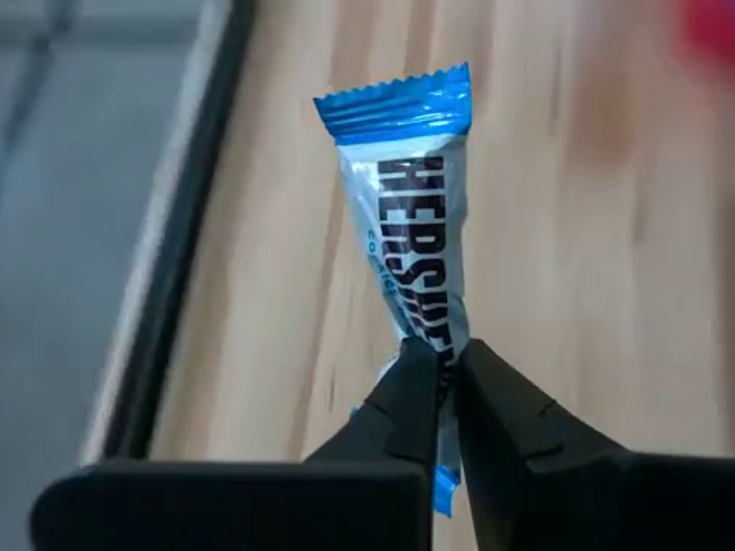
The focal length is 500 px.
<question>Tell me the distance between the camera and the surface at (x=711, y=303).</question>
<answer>25.8 cm</answer>
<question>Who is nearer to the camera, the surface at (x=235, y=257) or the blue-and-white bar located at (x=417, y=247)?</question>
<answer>the blue-and-white bar located at (x=417, y=247)</answer>
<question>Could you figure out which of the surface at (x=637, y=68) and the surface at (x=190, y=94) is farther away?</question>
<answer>the surface at (x=190, y=94)</answer>
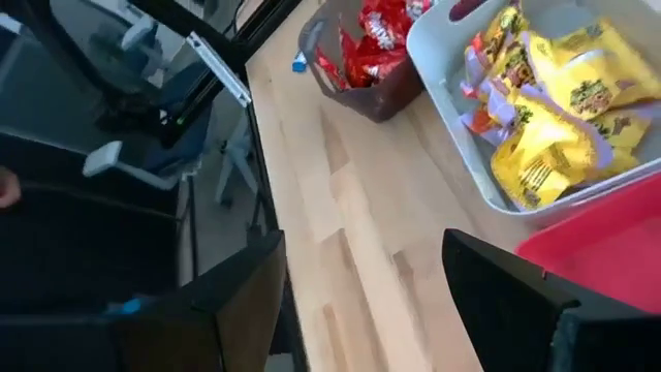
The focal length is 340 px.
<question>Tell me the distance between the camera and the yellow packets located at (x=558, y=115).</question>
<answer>22.7 cm</answer>
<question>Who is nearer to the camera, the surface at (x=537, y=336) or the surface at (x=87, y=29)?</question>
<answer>the surface at (x=537, y=336)</answer>
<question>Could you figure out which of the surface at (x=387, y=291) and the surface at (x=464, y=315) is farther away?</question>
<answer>the surface at (x=387, y=291)</answer>
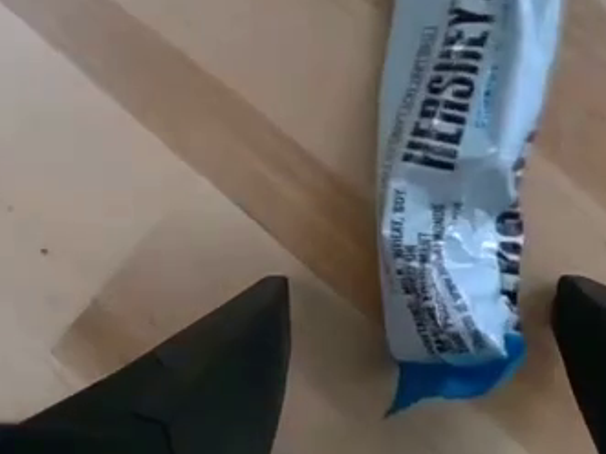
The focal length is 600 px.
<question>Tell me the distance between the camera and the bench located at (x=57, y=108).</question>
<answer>11.0 cm</answer>
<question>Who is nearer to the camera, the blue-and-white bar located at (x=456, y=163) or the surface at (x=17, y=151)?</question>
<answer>the blue-and-white bar located at (x=456, y=163)</answer>
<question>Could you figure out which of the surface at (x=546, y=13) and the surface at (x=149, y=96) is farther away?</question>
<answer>the surface at (x=149, y=96)</answer>
